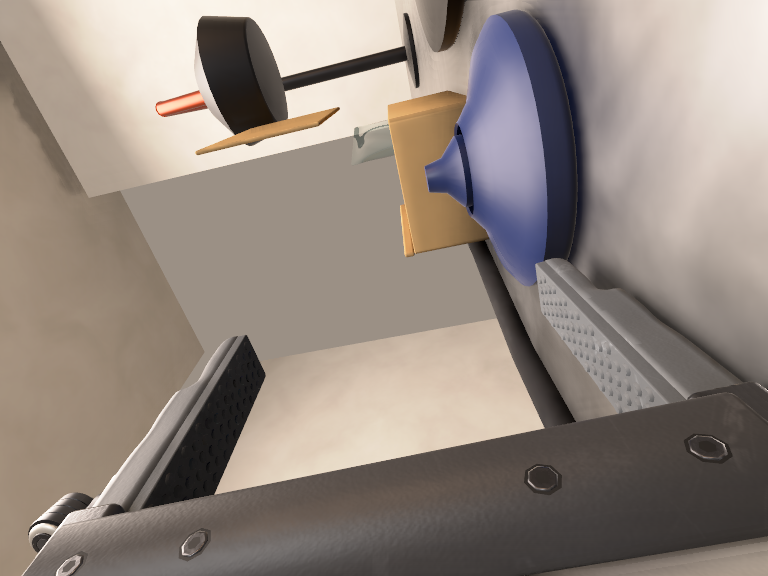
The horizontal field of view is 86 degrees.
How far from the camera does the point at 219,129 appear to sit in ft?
6.479

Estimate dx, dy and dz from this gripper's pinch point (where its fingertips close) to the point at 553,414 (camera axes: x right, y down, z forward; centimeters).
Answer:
(7.7, 4.7, 4.1)

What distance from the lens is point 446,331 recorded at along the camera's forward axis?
263.6 centimetres

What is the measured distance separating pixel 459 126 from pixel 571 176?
59 millimetres

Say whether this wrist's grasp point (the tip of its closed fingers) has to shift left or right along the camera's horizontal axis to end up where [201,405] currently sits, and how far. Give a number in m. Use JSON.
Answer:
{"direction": "left", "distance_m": 0.056}

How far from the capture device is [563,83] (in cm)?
12.9

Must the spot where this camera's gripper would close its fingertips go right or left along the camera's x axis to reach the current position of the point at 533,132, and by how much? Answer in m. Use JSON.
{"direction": "right", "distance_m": 0.045}

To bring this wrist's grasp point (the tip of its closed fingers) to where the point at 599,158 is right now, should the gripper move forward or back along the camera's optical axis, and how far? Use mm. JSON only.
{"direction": "back", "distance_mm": 35}

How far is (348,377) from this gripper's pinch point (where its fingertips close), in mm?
2361

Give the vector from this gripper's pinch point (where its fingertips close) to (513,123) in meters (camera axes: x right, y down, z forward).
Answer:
(0.040, -0.068, -0.015)

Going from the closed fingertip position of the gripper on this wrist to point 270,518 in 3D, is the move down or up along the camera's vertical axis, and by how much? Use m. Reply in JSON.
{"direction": "down", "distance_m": 0.021}

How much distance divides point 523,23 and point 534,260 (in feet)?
0.269

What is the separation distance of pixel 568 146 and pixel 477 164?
0.040 meters

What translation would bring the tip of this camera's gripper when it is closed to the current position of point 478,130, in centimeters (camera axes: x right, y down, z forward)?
(3.4, -7.5, 0.8)

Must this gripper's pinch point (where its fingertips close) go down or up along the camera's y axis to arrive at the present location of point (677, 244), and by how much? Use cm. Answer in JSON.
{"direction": "up", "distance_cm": 2.2}

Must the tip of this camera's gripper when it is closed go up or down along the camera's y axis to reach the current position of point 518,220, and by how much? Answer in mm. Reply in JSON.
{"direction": "up", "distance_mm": 38}

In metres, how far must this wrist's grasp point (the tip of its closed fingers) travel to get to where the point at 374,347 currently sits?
2.533

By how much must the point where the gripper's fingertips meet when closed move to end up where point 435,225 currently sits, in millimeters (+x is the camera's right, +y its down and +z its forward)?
(35, -59, 151)

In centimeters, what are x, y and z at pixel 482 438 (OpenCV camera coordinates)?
(44.7, 68.3, 185.0)

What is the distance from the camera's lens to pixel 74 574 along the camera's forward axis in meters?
0.060
